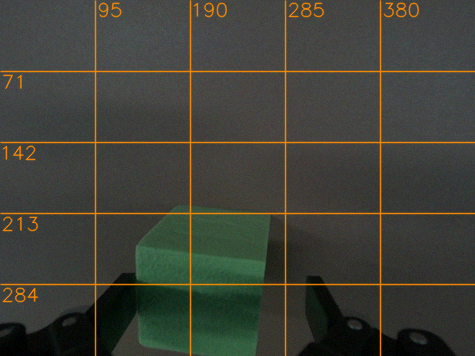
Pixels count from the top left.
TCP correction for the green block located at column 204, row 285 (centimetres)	0.6 left and 1.8 up
